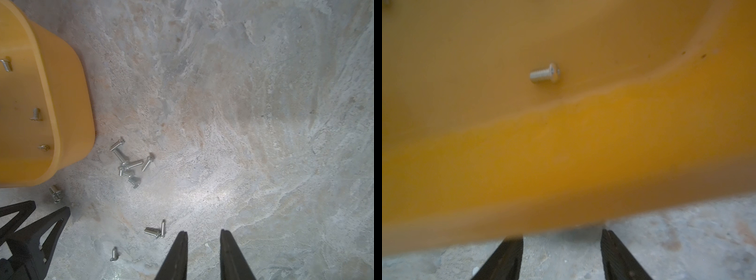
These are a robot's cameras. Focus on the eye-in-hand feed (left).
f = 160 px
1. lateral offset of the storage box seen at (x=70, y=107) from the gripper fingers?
From here, 14.3 centimetres to the left.
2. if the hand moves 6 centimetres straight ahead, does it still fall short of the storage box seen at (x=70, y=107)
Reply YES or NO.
YES
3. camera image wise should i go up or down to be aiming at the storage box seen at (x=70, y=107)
That's a move up.
